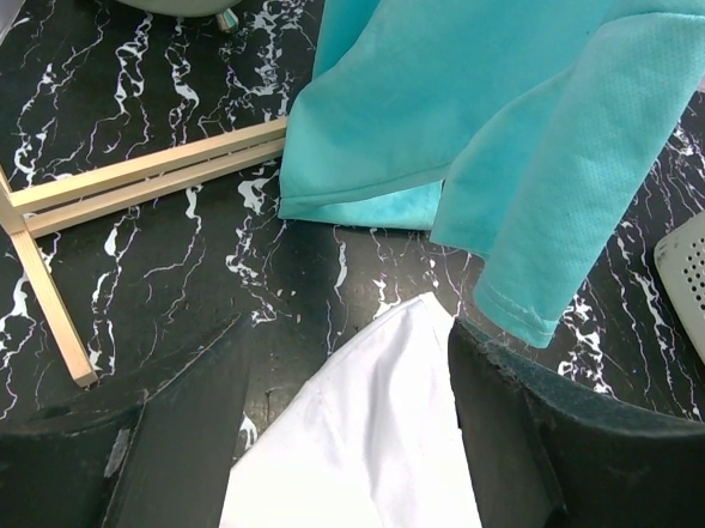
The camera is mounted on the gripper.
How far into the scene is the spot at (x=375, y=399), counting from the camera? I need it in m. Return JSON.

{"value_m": 0.377}

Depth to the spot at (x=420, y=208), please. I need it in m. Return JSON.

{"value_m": 0.466}

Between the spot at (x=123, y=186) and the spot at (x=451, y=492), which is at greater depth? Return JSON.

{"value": "spot at (x=123, y=186)"}

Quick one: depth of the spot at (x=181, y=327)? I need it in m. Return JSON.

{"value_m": 0.372}

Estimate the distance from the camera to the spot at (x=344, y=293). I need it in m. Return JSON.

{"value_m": 0.422}

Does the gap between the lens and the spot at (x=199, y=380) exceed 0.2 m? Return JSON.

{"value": false}

